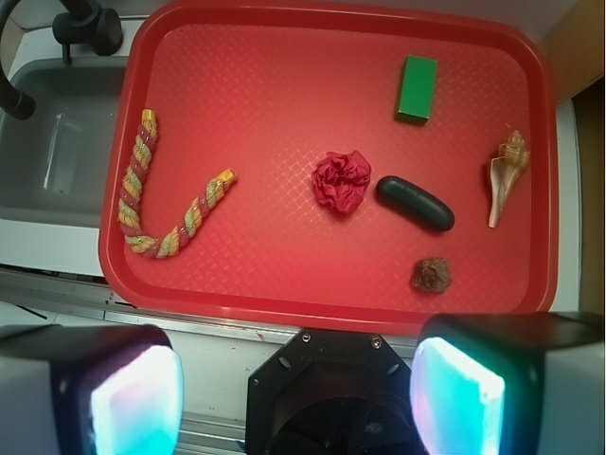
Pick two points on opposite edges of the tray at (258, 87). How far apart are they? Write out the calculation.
Actual span ≈ 44.7 cm
Edges: (113, 148), (557, 184)
Span in the image = √((557 - 113)² + (184 - 148)²) = 445 px
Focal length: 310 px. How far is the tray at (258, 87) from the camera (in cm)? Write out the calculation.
Depth = focal length × actual span / span in the image = 310 × 44.7 / 445 = 31.1 cm
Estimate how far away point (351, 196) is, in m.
0.29
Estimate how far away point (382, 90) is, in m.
0.32
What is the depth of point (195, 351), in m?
0.31
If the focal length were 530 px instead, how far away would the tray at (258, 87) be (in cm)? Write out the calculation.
Depth = focal length × actual span / span in the image = 530 × 44.7 / 445 = 53.2 cm
